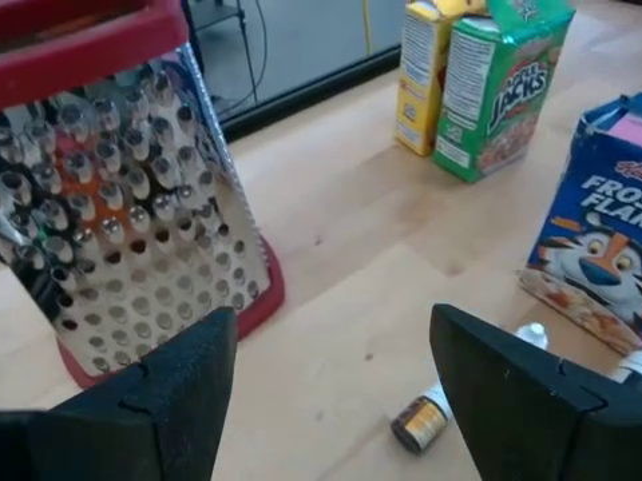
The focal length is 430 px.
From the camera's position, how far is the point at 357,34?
276.6 cm

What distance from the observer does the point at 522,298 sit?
11.25 inches

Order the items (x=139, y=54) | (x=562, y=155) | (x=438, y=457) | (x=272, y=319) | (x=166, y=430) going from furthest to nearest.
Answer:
(x=562, y=155) → (x=272, y=319) → (x=438, y=457) → (x=139, y=54) → (x=166, y=430)

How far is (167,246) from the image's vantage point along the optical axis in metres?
0.216

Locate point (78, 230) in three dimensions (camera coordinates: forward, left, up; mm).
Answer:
(186, 109, 5)

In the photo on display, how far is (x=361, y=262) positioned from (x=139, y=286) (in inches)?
6.12

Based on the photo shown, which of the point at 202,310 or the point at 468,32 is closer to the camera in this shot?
the point at 202,310

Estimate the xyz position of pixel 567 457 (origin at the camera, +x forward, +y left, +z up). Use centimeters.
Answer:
(6.3, -3.5, -3.1)

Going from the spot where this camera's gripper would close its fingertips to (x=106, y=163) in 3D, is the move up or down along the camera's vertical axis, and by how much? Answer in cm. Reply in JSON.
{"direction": "up", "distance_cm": 5.2}

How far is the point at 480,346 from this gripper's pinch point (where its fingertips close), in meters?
0.038

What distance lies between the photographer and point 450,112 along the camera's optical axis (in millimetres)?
343

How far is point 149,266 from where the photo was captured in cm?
21.7

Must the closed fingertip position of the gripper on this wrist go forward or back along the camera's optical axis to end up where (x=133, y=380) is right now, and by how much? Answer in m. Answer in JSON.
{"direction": "back", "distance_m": 0.044}

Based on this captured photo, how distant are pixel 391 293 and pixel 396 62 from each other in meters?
0.337

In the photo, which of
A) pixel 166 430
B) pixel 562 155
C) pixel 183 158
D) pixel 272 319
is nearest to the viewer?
pixel 166 430

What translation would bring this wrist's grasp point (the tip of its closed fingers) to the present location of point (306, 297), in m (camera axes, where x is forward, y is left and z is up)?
(0.186, 0.013, -0.019)

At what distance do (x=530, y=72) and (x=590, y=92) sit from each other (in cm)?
17.8

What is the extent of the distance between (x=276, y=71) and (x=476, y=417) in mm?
2633

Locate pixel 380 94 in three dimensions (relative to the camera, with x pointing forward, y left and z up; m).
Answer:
(0.480, -0.064, 0.160)

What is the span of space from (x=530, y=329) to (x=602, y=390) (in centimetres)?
16.7

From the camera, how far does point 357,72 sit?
49.7 centimetres

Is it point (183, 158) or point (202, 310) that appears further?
point (202, 310)

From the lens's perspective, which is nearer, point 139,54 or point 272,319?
point 139,54

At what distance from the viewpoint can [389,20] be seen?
9.505 feet

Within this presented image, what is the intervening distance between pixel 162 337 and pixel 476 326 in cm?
20.5

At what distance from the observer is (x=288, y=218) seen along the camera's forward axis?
13.88 inches

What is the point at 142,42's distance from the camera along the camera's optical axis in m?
0.155
